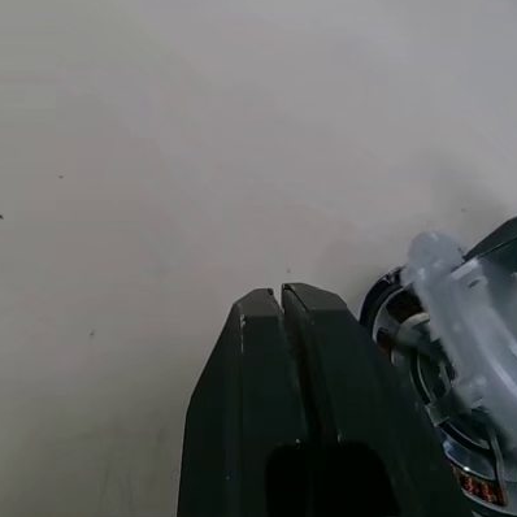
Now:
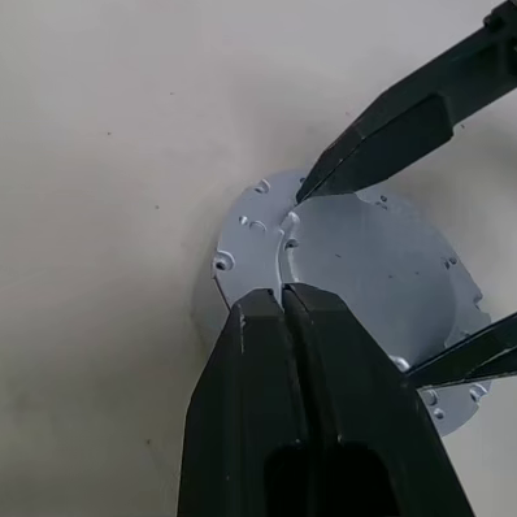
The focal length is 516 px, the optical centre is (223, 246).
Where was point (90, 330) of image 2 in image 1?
hidden
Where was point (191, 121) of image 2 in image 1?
[316, 197]
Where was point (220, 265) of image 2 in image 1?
hidden
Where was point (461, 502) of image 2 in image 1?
on the gripper
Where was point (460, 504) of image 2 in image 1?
on the gripper
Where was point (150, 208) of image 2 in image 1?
[274, 270]
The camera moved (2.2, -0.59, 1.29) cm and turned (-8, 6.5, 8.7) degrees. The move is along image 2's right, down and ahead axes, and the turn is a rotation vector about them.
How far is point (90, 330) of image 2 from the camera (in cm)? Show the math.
Same point in image 1: hidden, so can't triangulate
Depth ≈ 15.1 cm
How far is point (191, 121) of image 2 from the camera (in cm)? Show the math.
Same point in image 1: (316, 197)
Lens distortion: small
Corrected for the turn = (316, 197) rotated by (8, -6.5, -8.7) degrees = (244, 115)
Disparity in x = 244 − 191 = 53 px
Pixels from centre = 244 − 223 = 21 px
Depth = (focal length × move right − pixels from centre × move ahead) ÷ disparity = (516 × 2.2 − 21 × 1.29) ÷ 53 = (1135.2 − 27.09) ÷ 53 = 1108.11 ÷ 53 = 20.9 cm
